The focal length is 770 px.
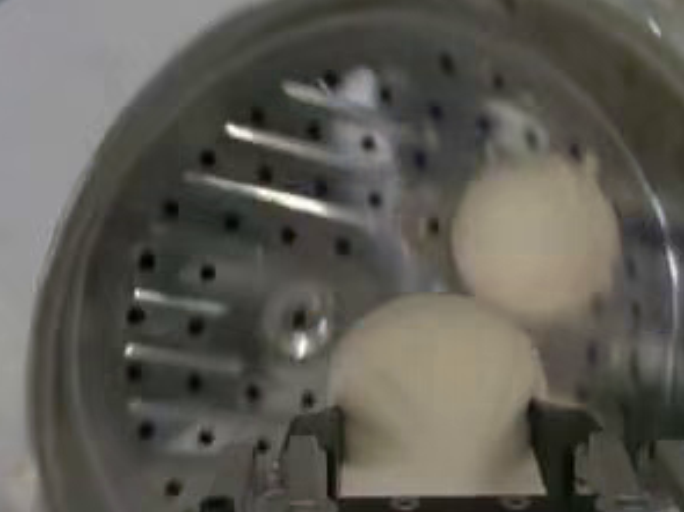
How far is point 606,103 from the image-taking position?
342mm

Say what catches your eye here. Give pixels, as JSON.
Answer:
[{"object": "bun", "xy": [439, 381]}]

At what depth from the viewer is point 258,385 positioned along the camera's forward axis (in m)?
0.331

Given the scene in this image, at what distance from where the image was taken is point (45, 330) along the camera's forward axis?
24.7 cm

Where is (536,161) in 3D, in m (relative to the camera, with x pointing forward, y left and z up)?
(0.347, -0.091, 0.044)

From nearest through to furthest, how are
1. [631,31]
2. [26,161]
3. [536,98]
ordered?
[631,31] → [536,98] → [26,161]

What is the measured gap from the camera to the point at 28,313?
1.485 ft

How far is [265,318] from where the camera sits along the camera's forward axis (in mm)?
330

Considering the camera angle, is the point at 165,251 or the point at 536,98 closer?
the point at 165,251

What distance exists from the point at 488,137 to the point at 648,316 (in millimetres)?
124

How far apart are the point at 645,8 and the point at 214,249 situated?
37.9 centimetres

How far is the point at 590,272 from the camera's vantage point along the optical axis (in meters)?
0.342

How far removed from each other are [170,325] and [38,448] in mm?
77

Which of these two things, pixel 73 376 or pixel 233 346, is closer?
pixel 73 376

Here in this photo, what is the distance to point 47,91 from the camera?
0.450m

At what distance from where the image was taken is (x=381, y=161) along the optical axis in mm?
337

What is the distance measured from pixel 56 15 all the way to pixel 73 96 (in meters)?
0.047

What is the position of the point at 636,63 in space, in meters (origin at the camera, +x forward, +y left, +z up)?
(0.299, -0.120, 0.078)
